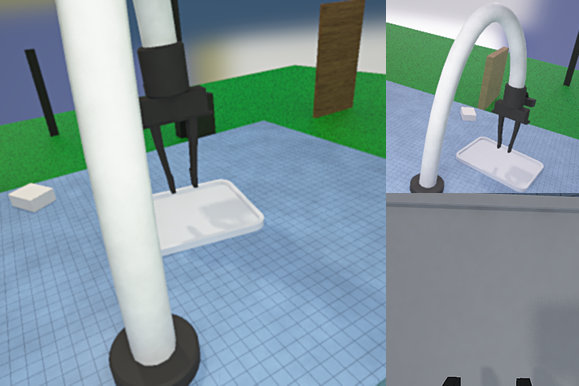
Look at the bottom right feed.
Question: need distance the tray seen at 487,309 to pixel 420,277
Round it.
Answer: 5 cm

Question: Measure how far pixel 578,224 and pixel 502,331 are from each other. Round it.
Answer: 9 cm

Question: Where along the depth axis is pixel 545,307, counting from the camera? Round it.
Answer: 19 cm

Question: What is the direct line distance between pixel 563,260 and pixel 573,385? Round it.
Answer: 10 cm

Question: What distance separates pixel 545,307 from pixel 503,356? Round it.
Answer: 5 cm

Question: Estimate how far from the lens the tray seen at 487,309 is. Round it.
Answer: 20 cm

Question: what is distance of pixel 503,356 to the camera
Round it.
Answer: 20 cm

